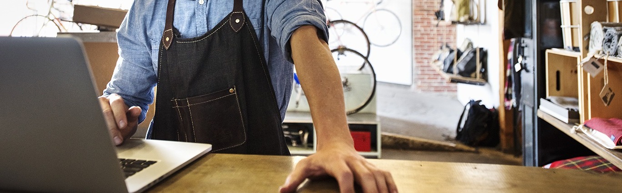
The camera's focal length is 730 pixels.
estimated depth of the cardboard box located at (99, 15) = 4.41 m
